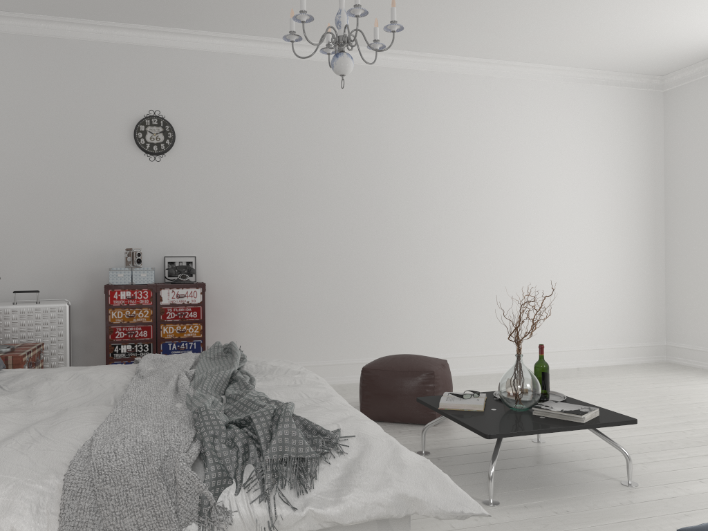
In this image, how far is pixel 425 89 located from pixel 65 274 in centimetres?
355

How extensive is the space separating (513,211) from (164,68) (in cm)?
347

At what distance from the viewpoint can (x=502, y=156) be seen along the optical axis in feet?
19.7

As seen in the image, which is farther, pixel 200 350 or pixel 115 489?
pixel 200 350

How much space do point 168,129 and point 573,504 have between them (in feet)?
13.4

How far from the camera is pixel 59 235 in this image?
4.86 metres

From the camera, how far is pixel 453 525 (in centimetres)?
251

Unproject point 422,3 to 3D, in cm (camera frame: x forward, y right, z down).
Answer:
(460, 51, -197)

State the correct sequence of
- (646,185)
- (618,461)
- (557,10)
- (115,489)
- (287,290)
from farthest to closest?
(646,185) > (287,290) > (557,10) > (618,461) > (115,489)

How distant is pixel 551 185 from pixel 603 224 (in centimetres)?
73

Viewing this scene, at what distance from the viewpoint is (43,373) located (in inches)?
113

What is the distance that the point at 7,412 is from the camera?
226 cm

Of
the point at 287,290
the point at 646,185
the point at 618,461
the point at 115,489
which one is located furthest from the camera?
the point at 646,185

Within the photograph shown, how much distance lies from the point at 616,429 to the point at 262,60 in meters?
4.01

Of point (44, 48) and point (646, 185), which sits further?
point (646, 185)

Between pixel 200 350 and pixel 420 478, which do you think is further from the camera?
pixel 200 350

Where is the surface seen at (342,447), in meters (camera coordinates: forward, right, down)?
(1.94, -0.04, 0.58)

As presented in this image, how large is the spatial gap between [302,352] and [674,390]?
315cm

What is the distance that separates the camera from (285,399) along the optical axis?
8.30ft

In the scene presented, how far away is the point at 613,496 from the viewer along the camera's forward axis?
9.18ft

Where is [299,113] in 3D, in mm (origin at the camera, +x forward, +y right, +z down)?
(5425, -480, -1343)

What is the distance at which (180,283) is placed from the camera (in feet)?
16.1

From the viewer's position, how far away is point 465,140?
5.89 metres
